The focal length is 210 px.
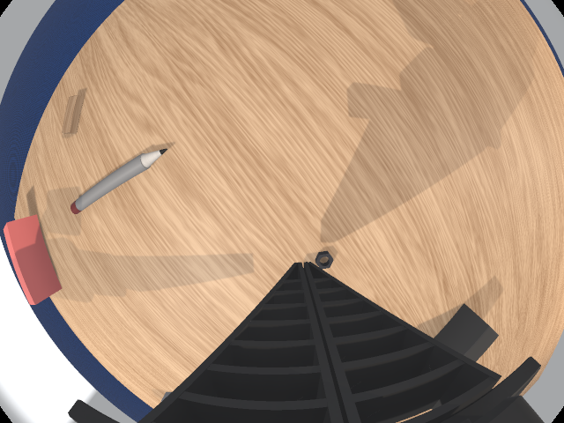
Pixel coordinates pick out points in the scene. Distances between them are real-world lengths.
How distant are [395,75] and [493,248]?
169 millimetres

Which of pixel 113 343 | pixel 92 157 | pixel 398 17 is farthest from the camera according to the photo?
pixel 113 343

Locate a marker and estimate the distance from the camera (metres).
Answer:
[115,179], 0.115 metres

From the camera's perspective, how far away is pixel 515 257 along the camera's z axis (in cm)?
12.2

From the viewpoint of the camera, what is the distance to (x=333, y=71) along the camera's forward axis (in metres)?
0.108

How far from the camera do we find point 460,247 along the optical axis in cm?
12.4

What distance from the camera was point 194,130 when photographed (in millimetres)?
119

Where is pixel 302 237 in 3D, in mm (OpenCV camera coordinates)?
(12, 16, 127)

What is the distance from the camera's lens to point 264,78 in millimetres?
111

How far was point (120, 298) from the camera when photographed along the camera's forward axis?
147 millimetres

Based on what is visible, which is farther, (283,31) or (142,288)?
(142,288)

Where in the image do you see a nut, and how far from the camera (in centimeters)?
(327, 263), 12.7 centimeters

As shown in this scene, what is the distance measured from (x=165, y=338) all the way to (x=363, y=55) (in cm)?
27.4

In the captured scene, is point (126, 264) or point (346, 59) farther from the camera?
point (126, 264)

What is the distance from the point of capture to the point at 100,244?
138 mm

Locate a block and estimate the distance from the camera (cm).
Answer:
[72, 115], 10.9 cm

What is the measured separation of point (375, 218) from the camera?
0.404ft

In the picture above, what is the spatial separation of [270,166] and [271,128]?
0.023 metres

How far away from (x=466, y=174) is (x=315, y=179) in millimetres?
117

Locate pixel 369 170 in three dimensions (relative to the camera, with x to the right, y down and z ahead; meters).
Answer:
(0.052, -0.024, 0.118)
